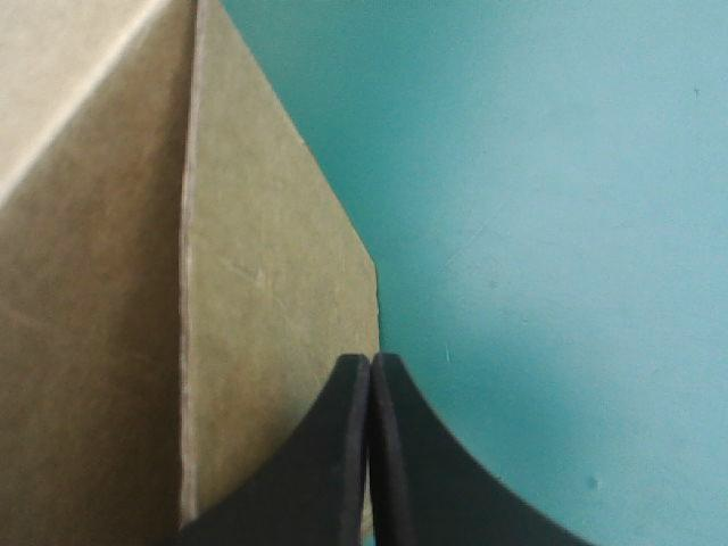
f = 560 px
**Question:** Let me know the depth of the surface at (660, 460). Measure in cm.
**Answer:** approx. 22 cm

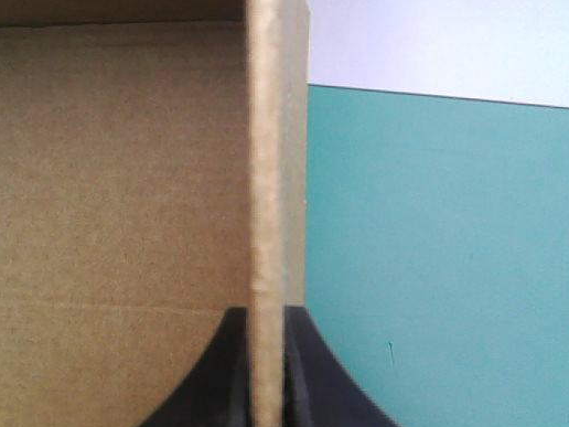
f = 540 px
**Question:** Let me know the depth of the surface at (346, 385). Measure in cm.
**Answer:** approx. 9 cm

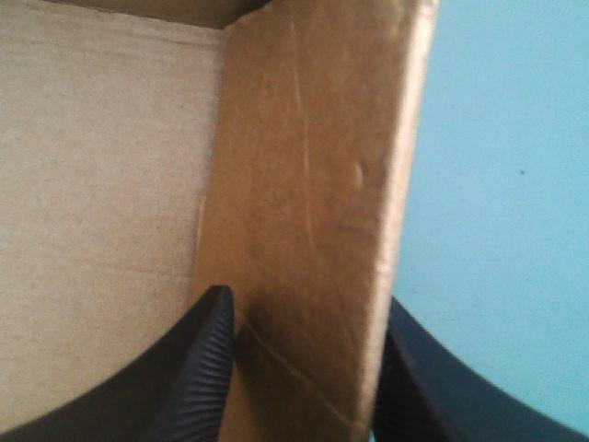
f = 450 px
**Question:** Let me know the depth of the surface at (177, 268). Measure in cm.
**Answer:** approx. 17 cm

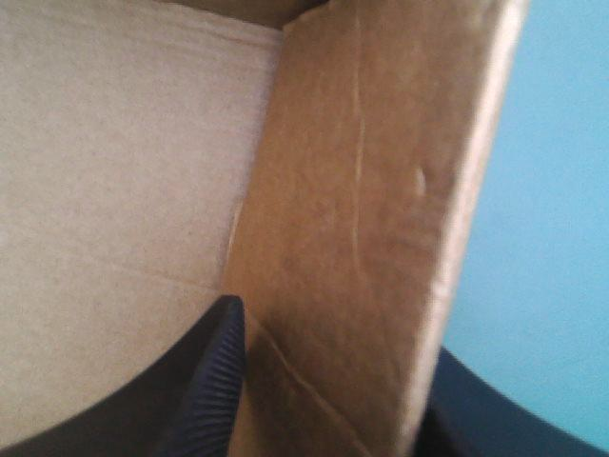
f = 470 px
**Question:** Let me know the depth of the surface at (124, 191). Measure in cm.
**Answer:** approx. 17 cm

